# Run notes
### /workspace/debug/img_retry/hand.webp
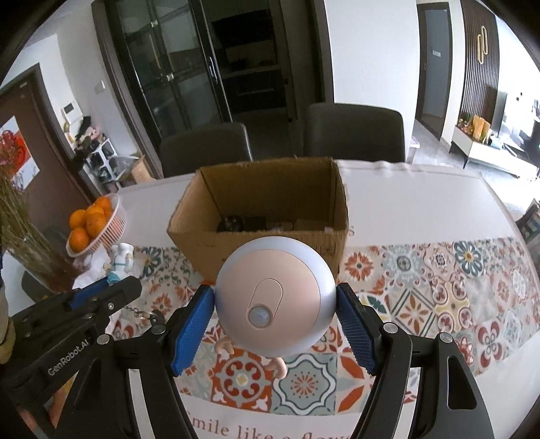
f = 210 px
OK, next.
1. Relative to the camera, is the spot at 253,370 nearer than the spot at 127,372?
no
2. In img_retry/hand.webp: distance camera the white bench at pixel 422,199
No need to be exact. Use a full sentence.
The distance between the lens and the white bench at pixel 422,199 is 41 centimeters.
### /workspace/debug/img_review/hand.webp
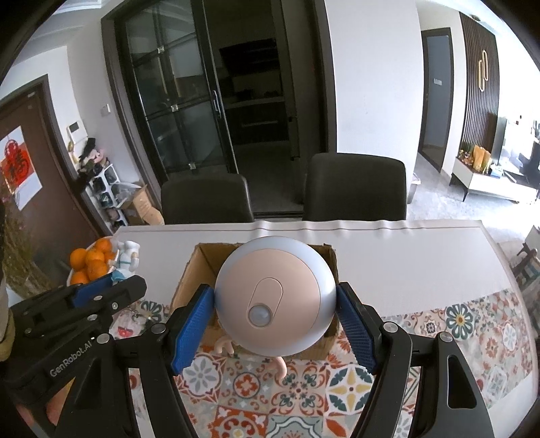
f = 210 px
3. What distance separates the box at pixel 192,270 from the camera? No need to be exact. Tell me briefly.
The box at pixel 192,270 sits 33 centimeters from the camera.
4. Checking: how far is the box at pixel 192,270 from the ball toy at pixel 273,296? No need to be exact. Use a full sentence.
distance from the box at pixel 192,270 to the ball toy at pixel 273,296 is roughly 27 centimeters
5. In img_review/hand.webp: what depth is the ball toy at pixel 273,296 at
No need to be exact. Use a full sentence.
The ball toy at pixel 273,296 is at a depth of 10 centimeters.
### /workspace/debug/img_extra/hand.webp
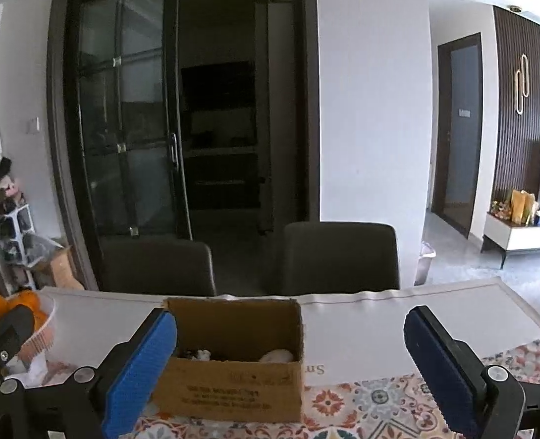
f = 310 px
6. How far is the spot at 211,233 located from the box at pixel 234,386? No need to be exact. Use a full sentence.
A string stretched from the spot at 211,233 to the box at pixel 234,386 would measure 272 centimeters.
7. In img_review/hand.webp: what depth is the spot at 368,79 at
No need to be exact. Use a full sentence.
The range from the camera to the spot at 368,79 is 86 centimeters.
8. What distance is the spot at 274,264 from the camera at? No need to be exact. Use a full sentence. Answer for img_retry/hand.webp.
The distance from the camera to the spot at 274,264 is 10 centimeters.
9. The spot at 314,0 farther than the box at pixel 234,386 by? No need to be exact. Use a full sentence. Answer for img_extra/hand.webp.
The difference in camera distance, the spot at 314,0 minus the box at pixel 234,386, is 82 centimeters.
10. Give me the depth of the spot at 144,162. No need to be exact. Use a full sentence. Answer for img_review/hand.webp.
The image puts the spot at 144,162 at a depth of 144 centimeters.
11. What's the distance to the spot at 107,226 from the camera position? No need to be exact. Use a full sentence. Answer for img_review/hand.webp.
Seen from the camera, the spot at 107,226 lies at a depth of 164 centimeters.
